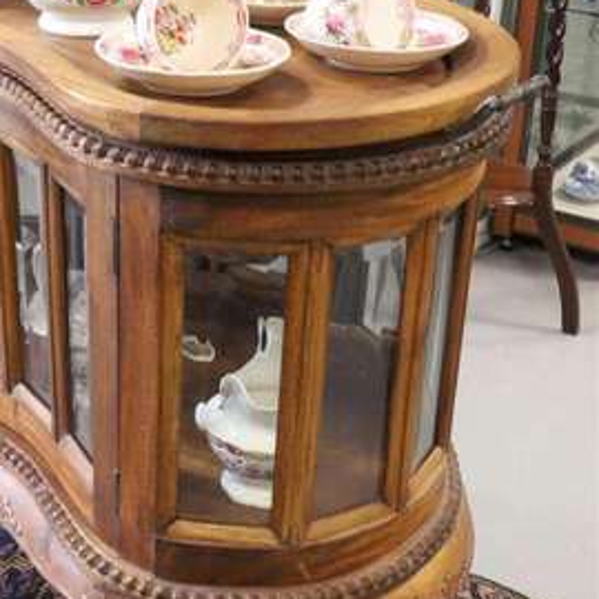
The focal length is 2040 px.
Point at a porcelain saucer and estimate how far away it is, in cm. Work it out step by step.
Pixel: (178, 83)
Edges: (98, 56), (282, 65)
Span in the image = sqrt((282 - 98)^2 + (65 - 56)^2) = 184 px
Real span: about 14.2 cm
Depth = focal length * real span / span in the image = 2040 * 14.2 / 184 = 157.4 cm
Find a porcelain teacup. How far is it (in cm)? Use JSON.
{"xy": [364, 7], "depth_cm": 159.7}
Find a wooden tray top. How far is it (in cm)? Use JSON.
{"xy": [92, 85], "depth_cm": 152.7}
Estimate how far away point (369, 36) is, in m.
1.600
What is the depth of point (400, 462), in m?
1.644
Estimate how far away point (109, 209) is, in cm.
153.8
